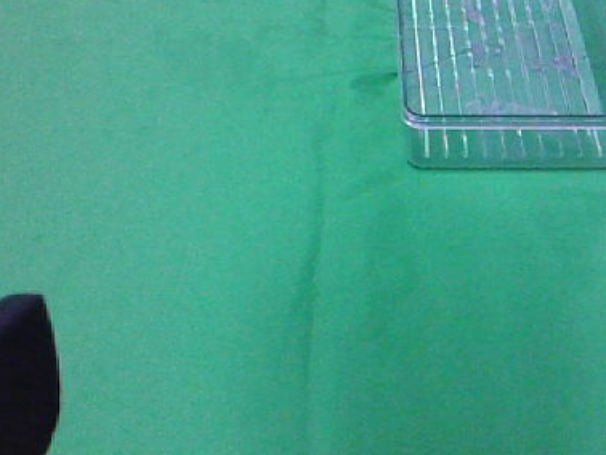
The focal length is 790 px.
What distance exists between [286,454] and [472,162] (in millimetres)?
185

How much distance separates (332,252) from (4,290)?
162mm

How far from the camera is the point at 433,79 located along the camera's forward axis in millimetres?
477

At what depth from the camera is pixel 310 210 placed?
0.429m

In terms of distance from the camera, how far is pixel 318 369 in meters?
0.381

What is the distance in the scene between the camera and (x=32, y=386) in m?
0.118

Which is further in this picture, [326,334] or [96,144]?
[96,144]

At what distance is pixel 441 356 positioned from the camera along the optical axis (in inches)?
15.00

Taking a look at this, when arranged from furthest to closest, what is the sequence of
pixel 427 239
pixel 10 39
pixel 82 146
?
pixel 10 39
pixel 82 146
pixel 427 239

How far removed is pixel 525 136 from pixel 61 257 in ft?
0.829

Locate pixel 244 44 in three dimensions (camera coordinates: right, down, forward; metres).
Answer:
(-0.038, -0.117, 0.500)

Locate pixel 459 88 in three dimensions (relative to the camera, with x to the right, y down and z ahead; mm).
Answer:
(95, -84, 472)

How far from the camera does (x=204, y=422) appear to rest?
370mm

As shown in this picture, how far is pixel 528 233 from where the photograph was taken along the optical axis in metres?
0.415

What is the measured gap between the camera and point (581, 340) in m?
0.382

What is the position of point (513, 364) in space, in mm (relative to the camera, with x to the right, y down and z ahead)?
(100, 64, 377)

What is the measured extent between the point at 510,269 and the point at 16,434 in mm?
323

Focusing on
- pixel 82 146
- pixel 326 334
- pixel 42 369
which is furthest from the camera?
pixel 82 146

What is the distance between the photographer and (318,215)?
16.81 inches

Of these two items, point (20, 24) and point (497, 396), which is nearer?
point (497, 396)

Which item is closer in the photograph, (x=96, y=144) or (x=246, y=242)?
(x=246, y=242)

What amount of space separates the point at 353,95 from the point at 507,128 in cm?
10.8

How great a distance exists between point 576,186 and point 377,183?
4.35 inches
